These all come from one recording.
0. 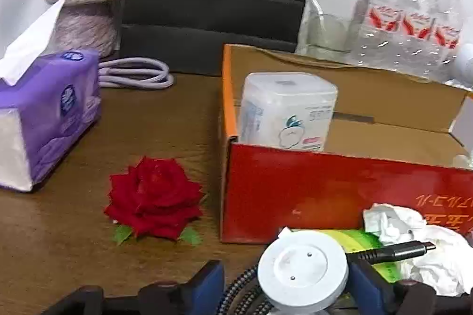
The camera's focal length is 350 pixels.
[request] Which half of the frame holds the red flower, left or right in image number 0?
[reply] left
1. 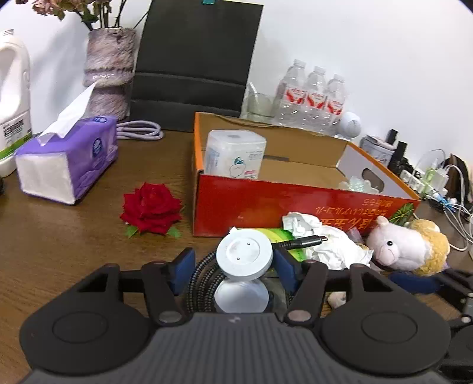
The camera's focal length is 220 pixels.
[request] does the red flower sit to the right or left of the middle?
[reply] left
